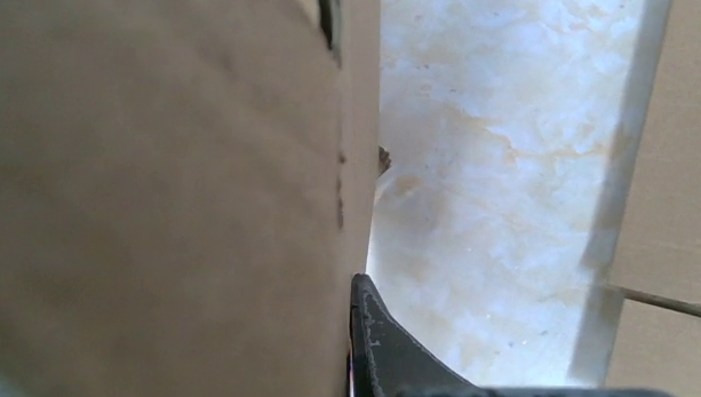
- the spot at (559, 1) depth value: 27.8 cm.
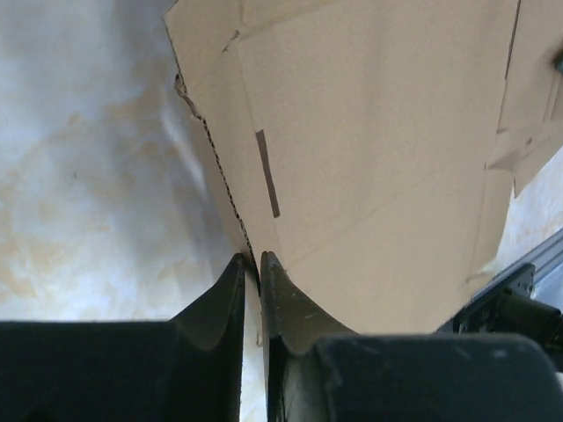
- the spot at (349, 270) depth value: 27.5 cm.
